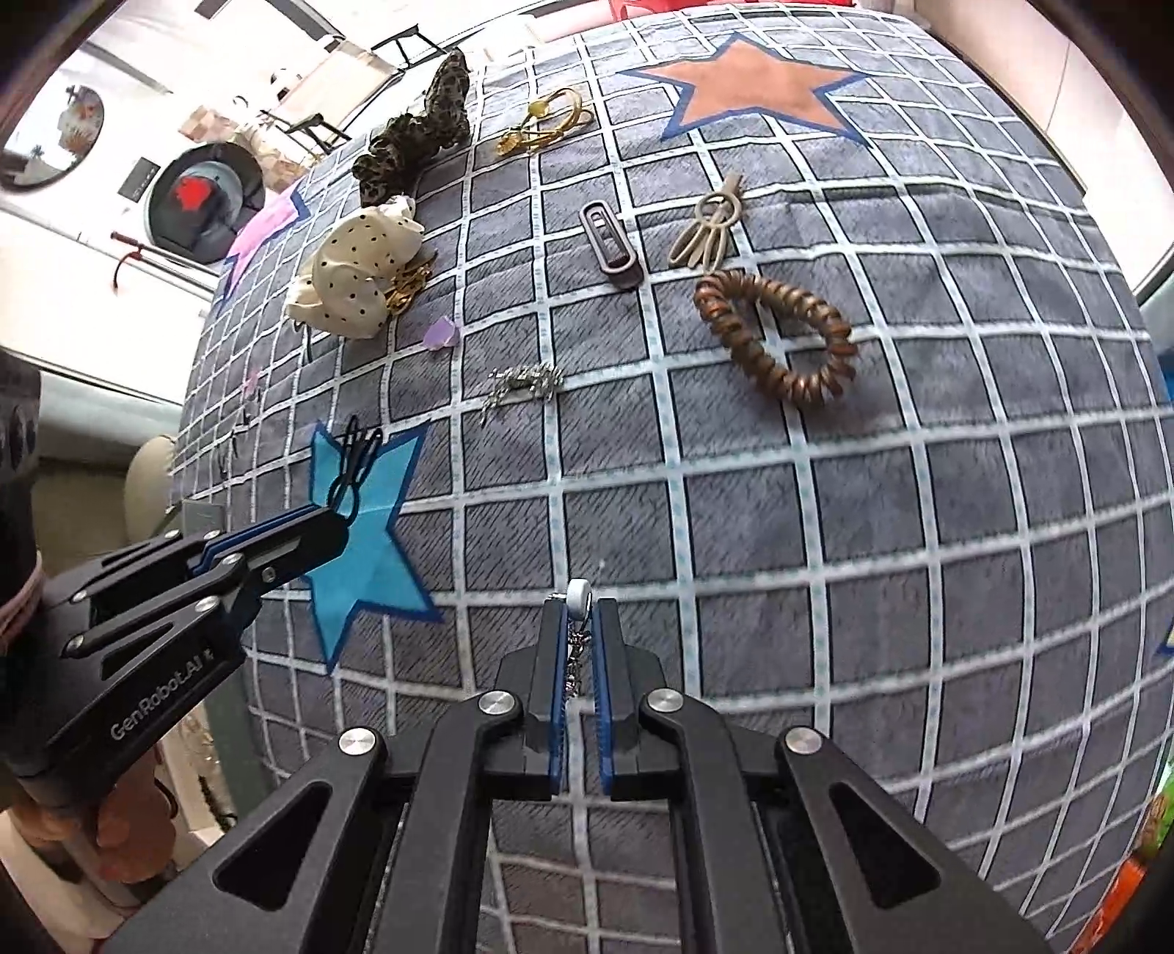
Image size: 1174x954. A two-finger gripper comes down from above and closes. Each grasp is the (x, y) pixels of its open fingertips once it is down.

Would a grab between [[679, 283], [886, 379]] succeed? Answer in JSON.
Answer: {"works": true}

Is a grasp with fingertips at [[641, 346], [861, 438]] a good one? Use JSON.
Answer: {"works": false, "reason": "slips"}

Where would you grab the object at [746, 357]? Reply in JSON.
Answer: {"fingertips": [[725, 401], [816, 284]]}

